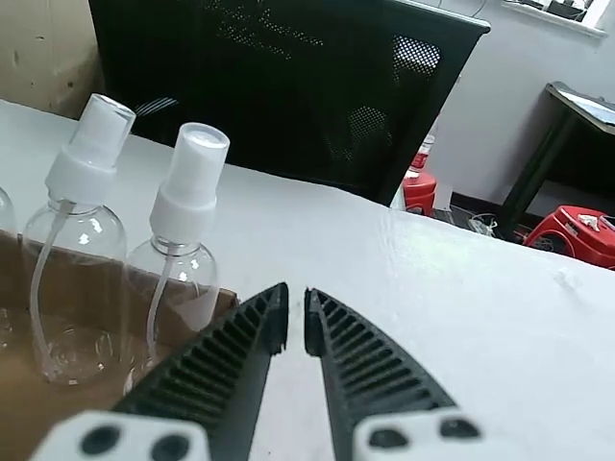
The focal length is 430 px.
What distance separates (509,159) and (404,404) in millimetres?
2226

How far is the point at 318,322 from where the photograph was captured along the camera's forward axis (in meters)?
0.122

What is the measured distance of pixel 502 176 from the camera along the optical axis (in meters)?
2.136

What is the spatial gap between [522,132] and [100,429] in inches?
87.34

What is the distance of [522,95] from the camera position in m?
1.918

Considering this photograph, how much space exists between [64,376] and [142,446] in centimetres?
22.2

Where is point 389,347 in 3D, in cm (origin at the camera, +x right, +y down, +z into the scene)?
(1.8, 2.8, 10.5)

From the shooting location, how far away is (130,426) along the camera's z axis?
7.5 centimetres

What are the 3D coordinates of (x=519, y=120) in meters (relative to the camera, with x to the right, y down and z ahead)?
(0.924, -0.501, 1.972)

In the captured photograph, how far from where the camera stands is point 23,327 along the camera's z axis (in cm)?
27.2

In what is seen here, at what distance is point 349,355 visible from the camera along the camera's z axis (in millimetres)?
103

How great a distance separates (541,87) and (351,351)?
213.9cm

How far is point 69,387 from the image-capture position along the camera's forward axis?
0.254 m

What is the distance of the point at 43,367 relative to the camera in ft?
0.824

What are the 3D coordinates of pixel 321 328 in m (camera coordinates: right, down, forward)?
(0.002, 0.026, 0.117)

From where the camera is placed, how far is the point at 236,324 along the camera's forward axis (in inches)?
4.58

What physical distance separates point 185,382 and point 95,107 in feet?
0.410
